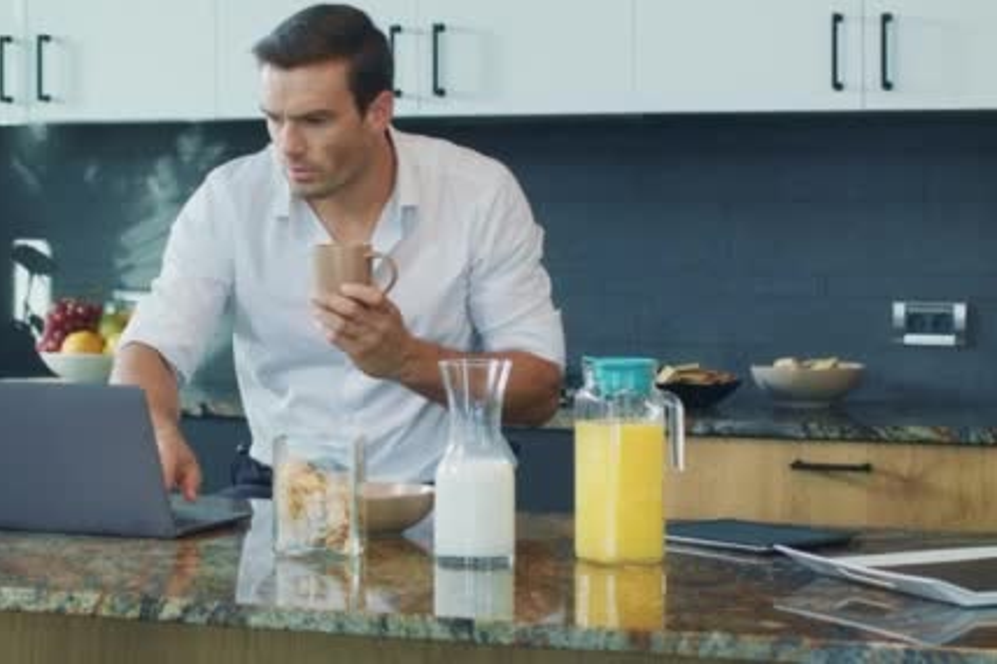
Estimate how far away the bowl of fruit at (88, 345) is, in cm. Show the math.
Opposite edges: (37, 339), (119, 339)
Physical size ≈ 18.1 cm
Apparent size = 119 - 37 = 82 px
Focal length ≈ 2100 px
Distance = focal length · physical size / apparent size = 2100 · 18.1 / 82 = 463.5 cm
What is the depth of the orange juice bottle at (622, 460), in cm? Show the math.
Opposite edges: (629, 357), (629, 564)
Physical size ≈ 21.5 cm
Apparent size = 564 - 357 = 207 px
Distance = focal length · physical size / apparent size = 2100 · 21.5 / 207 = 218.1 cm
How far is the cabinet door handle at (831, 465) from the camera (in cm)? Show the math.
Opposite edges: (788, 464), (873, 468)
Physical size ≈ 15.2 cm
Apparent size = √((873 - 788)² + (468 - 464)²) = 85 px
Distance = focal length · physical size / apparent size = 2100 · 15.2 / 85 = 375.5 cm
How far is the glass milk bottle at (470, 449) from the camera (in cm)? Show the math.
Opposite edges: (474, 357), (474, 566)
Physical size ≈ 21.2 cm
Apparent size = 566 - 357 = 209 px
Distance = focal length · physical size / apparent size = 2100 · 21.2 / 209 = 213.0 cm
